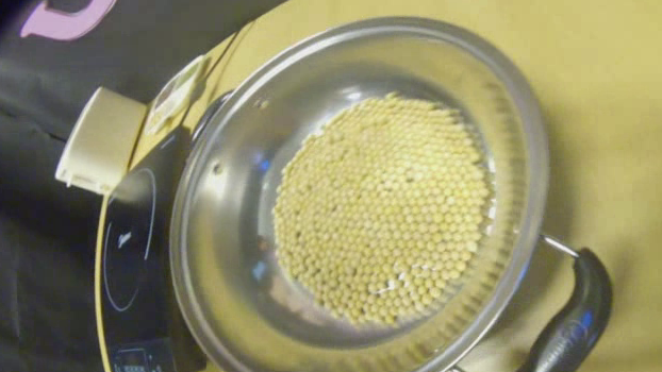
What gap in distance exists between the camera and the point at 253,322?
0.807 feet

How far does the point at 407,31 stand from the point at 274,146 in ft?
0.524

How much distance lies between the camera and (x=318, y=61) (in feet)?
0.898

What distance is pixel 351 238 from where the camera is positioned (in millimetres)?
250

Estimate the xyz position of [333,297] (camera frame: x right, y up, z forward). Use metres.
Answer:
(-0.001, -0.092, 0.242)

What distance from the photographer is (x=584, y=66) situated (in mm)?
199

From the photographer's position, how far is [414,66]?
9.38 inches

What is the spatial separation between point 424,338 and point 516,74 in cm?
18.0

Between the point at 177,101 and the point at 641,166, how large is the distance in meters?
0.664

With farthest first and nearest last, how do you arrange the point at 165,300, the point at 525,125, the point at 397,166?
the point at 165,300
the point at 397,166
the point at 525,125

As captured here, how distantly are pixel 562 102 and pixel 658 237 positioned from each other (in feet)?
0.420

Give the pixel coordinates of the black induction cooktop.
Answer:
(131, 270)

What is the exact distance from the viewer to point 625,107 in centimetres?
16.9

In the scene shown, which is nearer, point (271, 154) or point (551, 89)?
point (551, 89)

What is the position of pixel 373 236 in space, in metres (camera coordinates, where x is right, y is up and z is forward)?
(0.030, -0.041, 0.240)

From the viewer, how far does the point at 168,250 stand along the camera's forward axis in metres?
0.339

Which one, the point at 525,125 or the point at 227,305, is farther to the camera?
the point at 227,305

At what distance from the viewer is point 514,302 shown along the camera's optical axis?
0.569 ft
